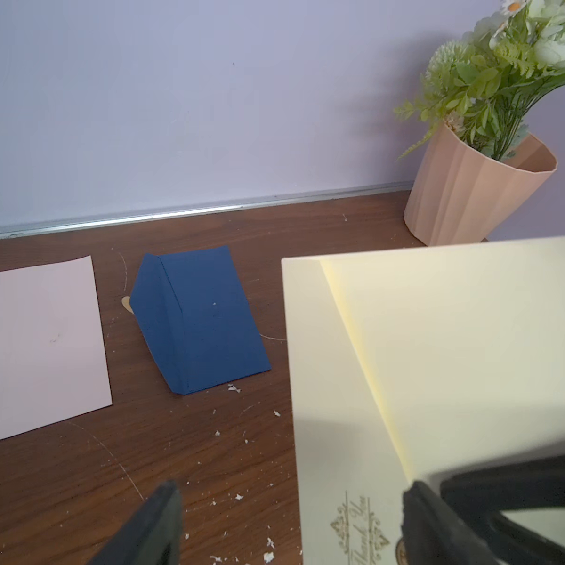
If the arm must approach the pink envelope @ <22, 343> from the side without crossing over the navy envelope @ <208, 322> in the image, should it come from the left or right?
left

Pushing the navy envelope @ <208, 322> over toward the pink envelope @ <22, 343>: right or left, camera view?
left

